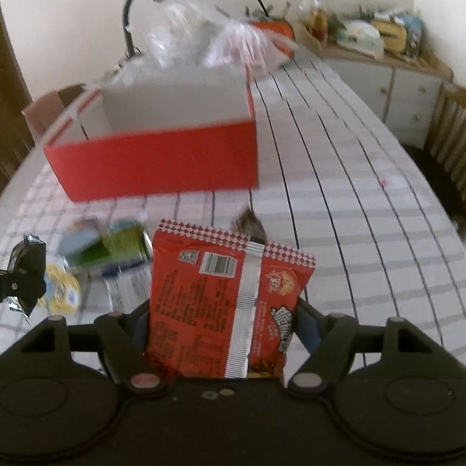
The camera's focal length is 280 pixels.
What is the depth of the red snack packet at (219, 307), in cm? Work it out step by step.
Real size ≈ 5.7 cm
Edge pixels: (151, 295), (293, 321)
Apparent size = √((293 − 151)² + (321 − 295)²) = 144 px
Distance from the camera = focal length × real size / apparent size = 280 × 5.7 / 144 = 11.1 cm
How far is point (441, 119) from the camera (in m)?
0.76
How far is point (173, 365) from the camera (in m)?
0.10
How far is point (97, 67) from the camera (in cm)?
91.8
